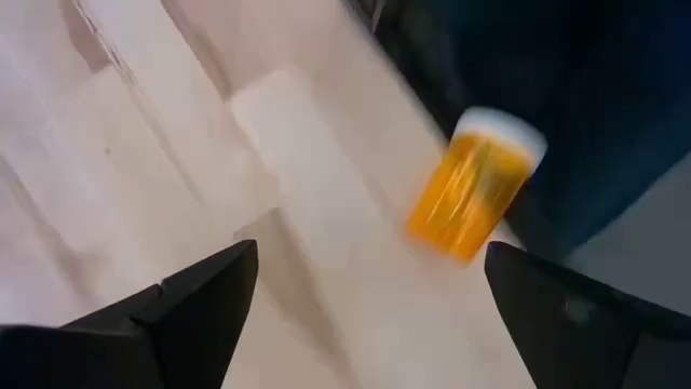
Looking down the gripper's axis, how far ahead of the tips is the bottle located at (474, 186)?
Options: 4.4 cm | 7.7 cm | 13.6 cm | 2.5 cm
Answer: 7.7 cm
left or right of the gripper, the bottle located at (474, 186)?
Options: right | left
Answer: right
